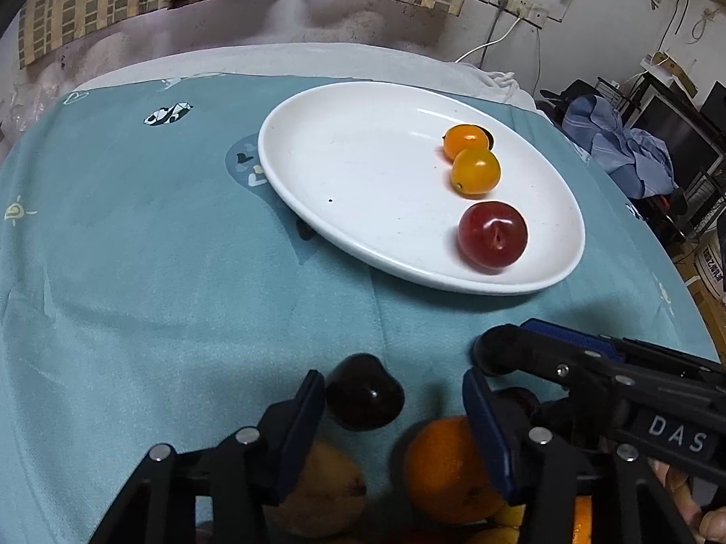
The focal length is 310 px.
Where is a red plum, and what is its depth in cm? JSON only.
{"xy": [493, 235], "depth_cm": 16.2}
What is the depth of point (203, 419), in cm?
10.9
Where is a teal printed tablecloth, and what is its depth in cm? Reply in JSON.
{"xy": [137, 257], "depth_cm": 13.7}
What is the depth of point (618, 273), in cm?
22.4
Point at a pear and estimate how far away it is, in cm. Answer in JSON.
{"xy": [326, 491], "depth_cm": 9.1}
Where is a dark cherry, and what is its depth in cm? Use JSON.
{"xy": [364, 399], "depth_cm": 11.5}
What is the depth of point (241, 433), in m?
0.07
